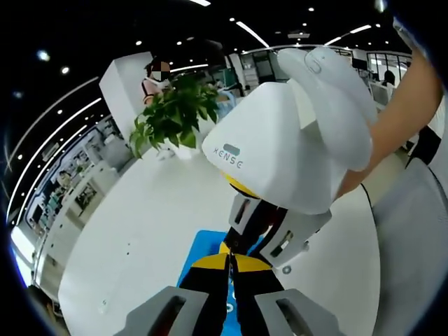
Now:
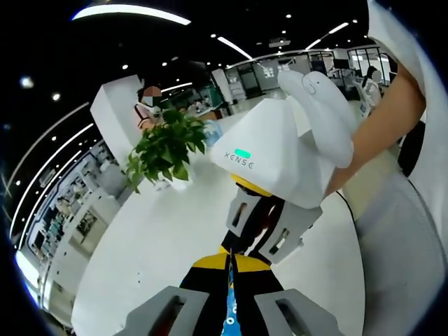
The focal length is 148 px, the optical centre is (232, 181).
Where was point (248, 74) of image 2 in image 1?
[263, 62]
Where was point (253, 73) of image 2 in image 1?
[268, 61]
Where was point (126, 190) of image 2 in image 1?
[128, 163]
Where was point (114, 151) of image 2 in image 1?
[120, 126]
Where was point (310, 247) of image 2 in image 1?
[327, 229]
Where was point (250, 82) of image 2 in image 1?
[264, 70]
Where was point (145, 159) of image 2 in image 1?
[152, 123]
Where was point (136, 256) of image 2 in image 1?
[129, 227]
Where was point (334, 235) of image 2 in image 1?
[353, 219]
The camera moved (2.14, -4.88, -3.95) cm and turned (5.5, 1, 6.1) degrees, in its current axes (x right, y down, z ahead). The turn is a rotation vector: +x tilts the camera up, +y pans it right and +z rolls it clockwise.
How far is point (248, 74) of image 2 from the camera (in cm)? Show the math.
In image 1: (263, 62)
Lens distortion: too large to triangulate
Estimated depth ≈ 465.7 cm
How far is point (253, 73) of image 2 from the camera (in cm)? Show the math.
In image 1: (268, 61)
Lens distortion: too large to triangulate
Estimated depth ≈ 459.7 cm
